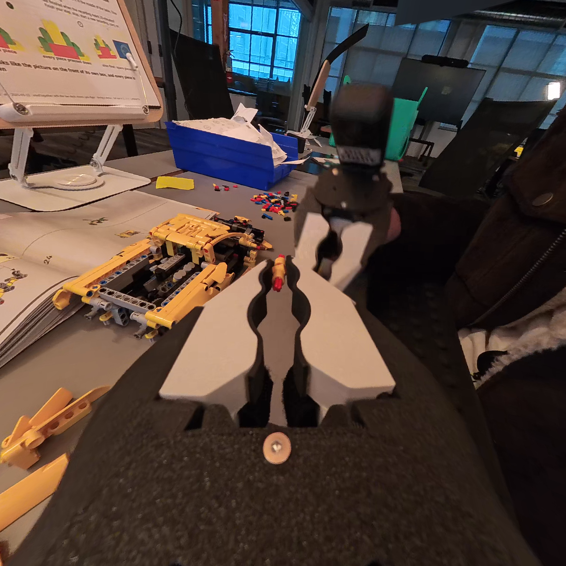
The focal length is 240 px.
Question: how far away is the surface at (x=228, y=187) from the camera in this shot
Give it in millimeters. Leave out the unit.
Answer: 562

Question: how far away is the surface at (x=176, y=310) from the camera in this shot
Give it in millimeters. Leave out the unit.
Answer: 194

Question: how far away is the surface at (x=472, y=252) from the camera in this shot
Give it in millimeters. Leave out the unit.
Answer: 297

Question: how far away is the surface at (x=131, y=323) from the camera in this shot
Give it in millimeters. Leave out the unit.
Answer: 234

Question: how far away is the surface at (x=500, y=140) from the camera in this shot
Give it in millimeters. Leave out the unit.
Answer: 976

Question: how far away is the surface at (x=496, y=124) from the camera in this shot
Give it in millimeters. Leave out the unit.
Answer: 1016

